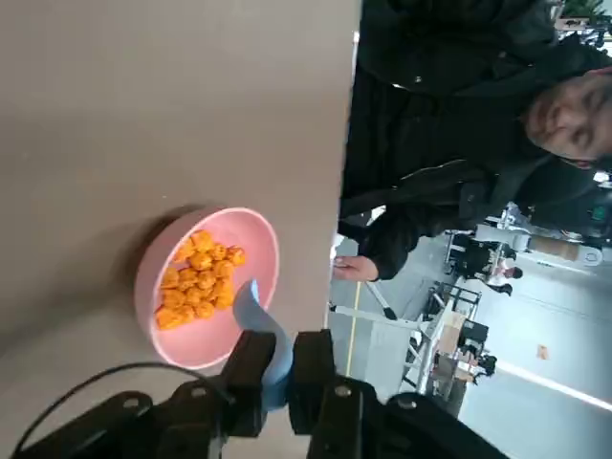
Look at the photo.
**What distance separates the spot at x=379, y=188 from the camera in millimetres? Roughly is fine. Digits only.**
916

**depth check: the pink bowl at x=154, y=263 beyond the spot at x=443, y=143?**
No

**From where this photo was taken, how far away is the spot at x=393, y=326 in millimetres? Roughly is fine. Digits only.**
2363

**Depth reading at the spot at x=419, y=187 in millimetres? Roughly is fine. Digits only.**
876

**Estimate, in the real 3D scene, the distance from the pink bowl at x=154, y=263 to the spot at x=393, y=326. In millimetres, please. Roughly is fine. Digits only.**
2281

